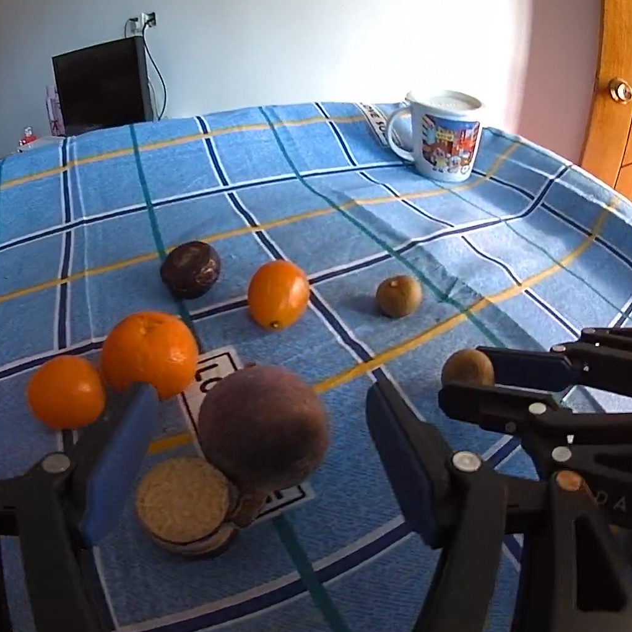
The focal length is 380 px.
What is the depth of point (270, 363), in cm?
19.3
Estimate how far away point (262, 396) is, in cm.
12.2
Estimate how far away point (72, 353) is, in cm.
19.7
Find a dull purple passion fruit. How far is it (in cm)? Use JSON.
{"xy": [265, 427], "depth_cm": 11.5}
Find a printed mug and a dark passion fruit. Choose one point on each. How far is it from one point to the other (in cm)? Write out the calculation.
Printed mug: at (444, 136), depth ≈ 35.7 cm
Dark passion fruit: at (190, 269), depth ≈ 23.0 cm
Gap in the image plane ≈ 29.1 cm
Depth gap = 35.7 − 23.0 = 12.7 cm
Distance = √(gap in the image plane² + depth gap²) = √(29.1² + 12.7²) = 31.8 cm
